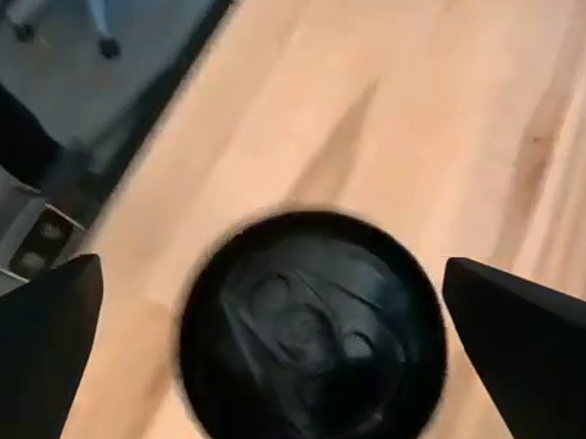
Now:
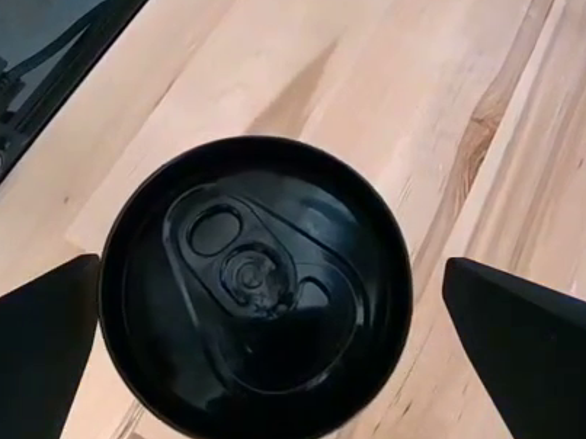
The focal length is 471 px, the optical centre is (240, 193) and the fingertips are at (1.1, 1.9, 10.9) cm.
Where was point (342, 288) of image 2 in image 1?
[383, 338]
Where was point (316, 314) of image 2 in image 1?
[361, 363]
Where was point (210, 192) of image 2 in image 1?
[264, 258]
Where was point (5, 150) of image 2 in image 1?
[84, 218]
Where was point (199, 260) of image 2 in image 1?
[260, 318]
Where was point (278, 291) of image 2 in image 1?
[326, 346]
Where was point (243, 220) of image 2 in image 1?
[292, 285]
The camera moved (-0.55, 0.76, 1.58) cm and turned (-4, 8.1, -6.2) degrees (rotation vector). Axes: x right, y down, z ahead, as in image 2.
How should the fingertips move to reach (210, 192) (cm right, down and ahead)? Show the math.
Match in image 1: (264, 258)
Lens distortion: small
With the camera's turn undone = (264, 258) rotated by (4, -8.1, 6.2) degrees = (192, 224)
Parallax in y = 224 − 192 = 32 px
Pixels from centre = 224 − 193 = 31 px
Depth = (focal length × move down − pixels from centre × move ahead) / parallax = (471 × 0.76 − 31 × 1.58) / 32 = (357.96 − 48.98) / 32 = 308.98 / 32 = 9.7 cm
Right of the camera = (x − centre x) × depth / focal length = (210 − 240) × 9.7 / 471 = -0.6 cm
Down from the camera = (y − centre y) × depth / focal length = (192 − 193) × 9.7 / 471 = 0.0 cm
Offset = (right, down, depth) − fingertips = (-0.6, 0.0, 9.7) − (1.1, 1.9, 10.9) = (-1.7, -1.9, -1.2) cm
Would closing now pinch that exact spot? no
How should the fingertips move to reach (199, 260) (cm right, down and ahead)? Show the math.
Match in image 1: (260, 318)
Lens distortion: small
With the camera's turn undone = (260, 318) rotated by (4, -8.1, 6.2) degrees = (182, 282)
Parallax in y = 282 − 260 = 22 px
Pixels from centre = 282 − 193 = 89 px
Depth = (focal length × move down − pixels from centre × move ahead) / parallax = (471 × 0.76 − 89 × 1.58) / 22 = (357.96 − 140.62) / 22 = 217.34 / 22 = 9.9 cm
Right of the camera = (x − centre x) × depth / focal length = (199 − 240) × 9.9 / 471 = -0.9 cm
Down from the camera = (y − centre y) × depth / focal length = (260 − 193) × 9.9 / 471 = 1.4 cm
Offset = (right, down, depth) − fingertips = (-0.9, 1.4, 9.9) − (1.1, 1.9, 10.9) = (-2.0, -0.5, -1.0) cm
Would closing now pinch that exact spot? yes
